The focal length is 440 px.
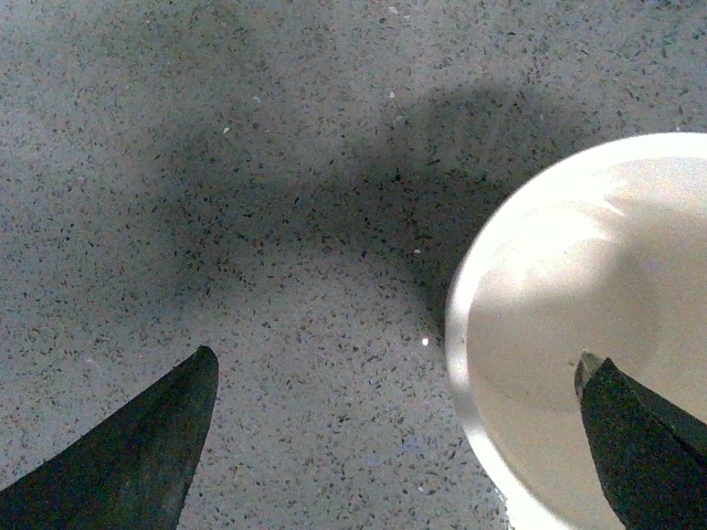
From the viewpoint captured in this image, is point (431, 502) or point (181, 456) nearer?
point (181, 456)

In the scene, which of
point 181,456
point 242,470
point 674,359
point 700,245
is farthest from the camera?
point 242,470

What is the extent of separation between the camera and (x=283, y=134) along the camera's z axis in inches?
7.58

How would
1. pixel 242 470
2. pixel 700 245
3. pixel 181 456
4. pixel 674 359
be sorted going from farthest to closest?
pixel 242 470 > pixel 674 359 > pixel 700 245 > pixel 181 456

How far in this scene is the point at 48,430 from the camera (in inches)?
7.99

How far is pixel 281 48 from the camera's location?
0.644 feet

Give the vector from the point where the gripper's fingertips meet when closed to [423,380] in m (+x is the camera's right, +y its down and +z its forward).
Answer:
(0.020, 0.023, 0.078)

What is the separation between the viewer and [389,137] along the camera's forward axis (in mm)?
185

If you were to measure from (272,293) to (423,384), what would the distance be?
74mm

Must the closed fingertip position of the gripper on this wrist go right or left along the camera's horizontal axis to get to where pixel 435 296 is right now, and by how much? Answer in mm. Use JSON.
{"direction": "right", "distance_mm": 25}

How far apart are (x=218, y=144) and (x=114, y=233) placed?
0.064 metres

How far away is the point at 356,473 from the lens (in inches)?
7.16

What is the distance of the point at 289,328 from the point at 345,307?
0.026 metres

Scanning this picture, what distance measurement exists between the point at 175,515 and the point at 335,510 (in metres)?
0.116

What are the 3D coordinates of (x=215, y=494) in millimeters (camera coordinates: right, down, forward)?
(-59, 97, 190)

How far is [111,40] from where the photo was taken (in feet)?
0.693

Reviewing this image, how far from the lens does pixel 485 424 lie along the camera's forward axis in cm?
9.4

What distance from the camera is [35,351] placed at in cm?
20.6

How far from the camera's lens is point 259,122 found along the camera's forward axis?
19.5cm

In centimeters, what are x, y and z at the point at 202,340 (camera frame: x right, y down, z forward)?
(-6.6, 3.0, 19.4)

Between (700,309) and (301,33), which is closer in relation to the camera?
(700,309)

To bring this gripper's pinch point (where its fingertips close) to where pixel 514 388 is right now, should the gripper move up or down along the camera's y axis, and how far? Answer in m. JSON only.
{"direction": "down", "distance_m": 0.025}

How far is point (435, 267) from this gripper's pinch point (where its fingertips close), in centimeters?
8.6

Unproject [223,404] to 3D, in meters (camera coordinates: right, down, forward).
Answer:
(-0.056, 0.058, 0.191)

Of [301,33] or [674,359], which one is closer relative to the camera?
[674,359]

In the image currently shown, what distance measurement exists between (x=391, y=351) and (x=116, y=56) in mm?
190

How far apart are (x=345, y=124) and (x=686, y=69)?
0.135 metres
